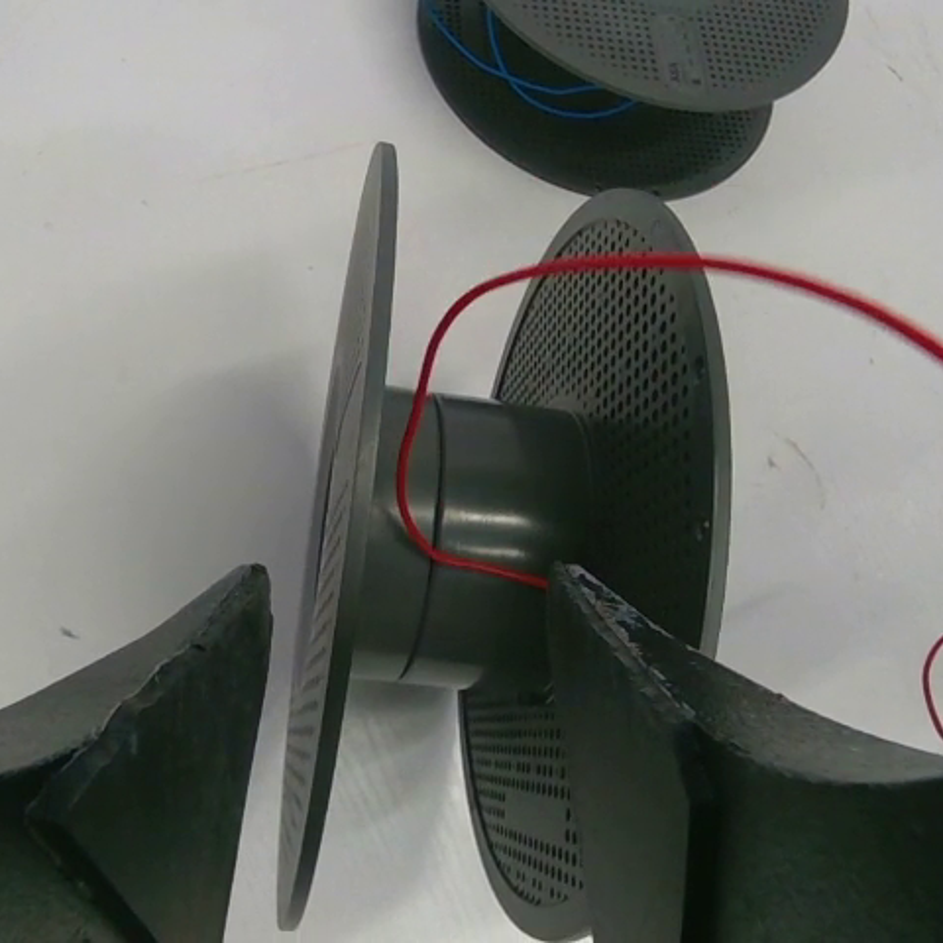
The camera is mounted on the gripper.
If the gripper moves 11 cm in the direction it points, is it still short of the perforated flange located at x=611, y=352, or not? True or false?
false

How far do I shift left or right to line up with the perforated flange located at x=611, y=352?
4.7 cm right

How much lateral travel brings the tool tip in line with the spool located at x=570, y=470?
3.7 cm right

Along the approach axis only, how far from the fingertips to the spool located at x=570, y=470?
about 5.6 cm

